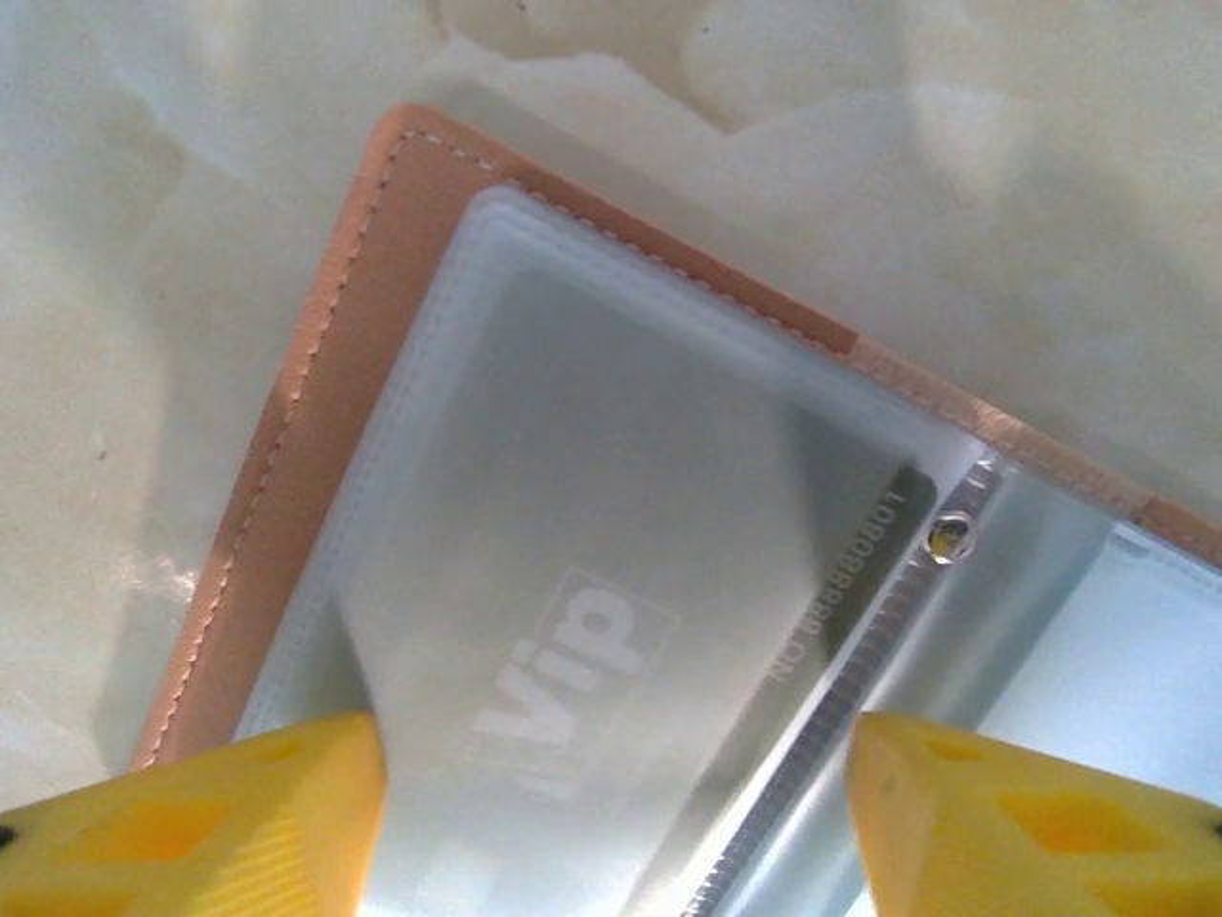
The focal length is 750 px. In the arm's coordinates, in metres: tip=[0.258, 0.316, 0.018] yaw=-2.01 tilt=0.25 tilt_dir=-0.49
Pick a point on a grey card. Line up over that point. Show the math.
Grey card: at (573, 631)
Going straight down, the gripper lands at: (616, 746)
Error right in the picture ≈ -0.005 m
Error up in the picture ≈ 0.015 m
Picture right, in the arm's axes = (cos(yaw), sin(yaw)) = (cos(-2.01), sin(-2.01)) = (-0.425, -0.905)
Picture up, in the arm's axes = (-sin(yaw), cos(yaw)) = (0.905, -0.425)
Move = error right * picture right + error up * picture up = -0.005 * (-0.425, -0.905) + 0.015 * (0.905, -0.425) = (0.016, -0.002) m
Goal = tip + move = (0.258, 0.316) + (0.016, -0.002) = (0.274, 0.314) m
Distance to move = sqrt(0.016^2 + (-0.002)^2) = 0.016 m
Already lined up (within 0.02 m)? 0.016 < 0.02, so yes
